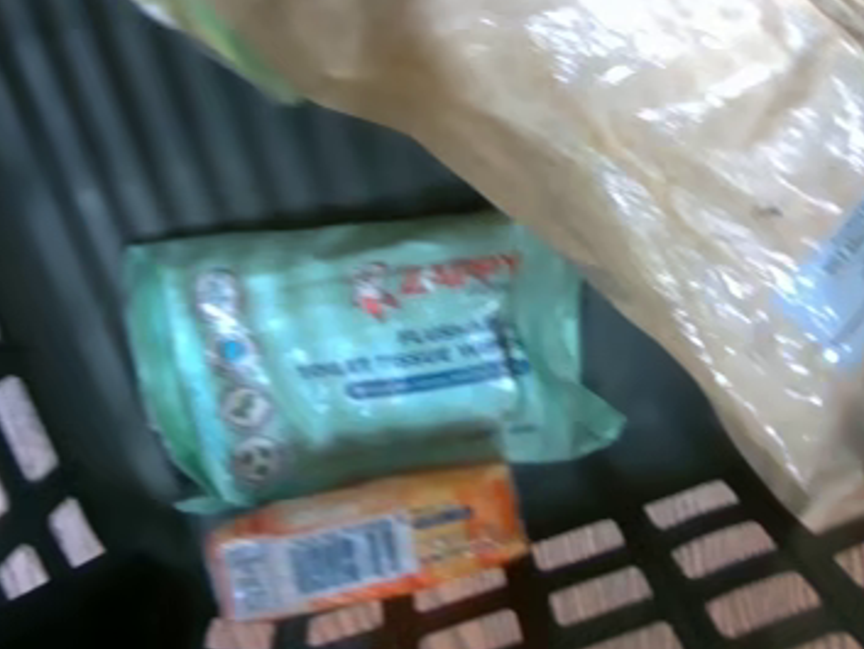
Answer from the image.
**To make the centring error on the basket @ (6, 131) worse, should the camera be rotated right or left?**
Right.

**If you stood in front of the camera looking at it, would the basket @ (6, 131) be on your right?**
Yes.

